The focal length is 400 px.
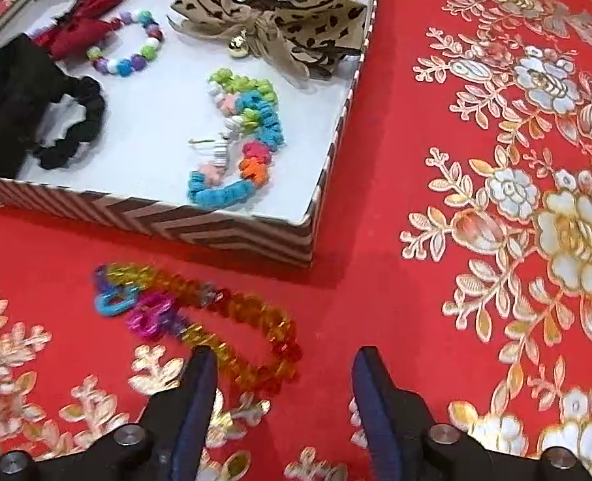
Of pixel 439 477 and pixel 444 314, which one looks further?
pixel 444 314

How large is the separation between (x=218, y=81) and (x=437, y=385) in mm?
174

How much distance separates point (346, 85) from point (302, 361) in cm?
13.8

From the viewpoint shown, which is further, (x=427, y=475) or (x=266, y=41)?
(x=266, y=41)

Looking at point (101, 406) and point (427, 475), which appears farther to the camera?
point (101, 406)

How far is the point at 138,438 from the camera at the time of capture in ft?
0.234

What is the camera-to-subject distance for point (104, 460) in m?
0.064

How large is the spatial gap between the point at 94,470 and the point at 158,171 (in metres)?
0.147

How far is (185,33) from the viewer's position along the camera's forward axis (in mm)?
233

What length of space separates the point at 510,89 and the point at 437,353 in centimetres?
15.8

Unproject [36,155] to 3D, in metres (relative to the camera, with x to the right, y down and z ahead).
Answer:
(-0.144, -0.049, 0.188)

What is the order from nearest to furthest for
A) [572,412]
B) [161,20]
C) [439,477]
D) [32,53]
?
[439,477]
[572,412]
[32,53]
[161,20]

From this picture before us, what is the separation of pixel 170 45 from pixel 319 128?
126 millimetres

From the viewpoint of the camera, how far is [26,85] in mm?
191

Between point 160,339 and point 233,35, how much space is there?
17.5 centimetres

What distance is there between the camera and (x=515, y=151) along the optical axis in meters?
0.177

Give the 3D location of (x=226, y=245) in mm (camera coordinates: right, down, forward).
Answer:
(-27, 2, 154)

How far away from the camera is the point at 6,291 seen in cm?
16.4

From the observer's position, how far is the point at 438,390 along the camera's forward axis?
0.434ft

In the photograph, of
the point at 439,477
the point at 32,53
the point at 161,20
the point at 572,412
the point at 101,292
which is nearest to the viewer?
the point at 439,477

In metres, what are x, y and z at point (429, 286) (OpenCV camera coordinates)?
(0.052, 0.018, 0.151)

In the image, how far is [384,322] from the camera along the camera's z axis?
5.75 inches

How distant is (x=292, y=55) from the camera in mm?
192
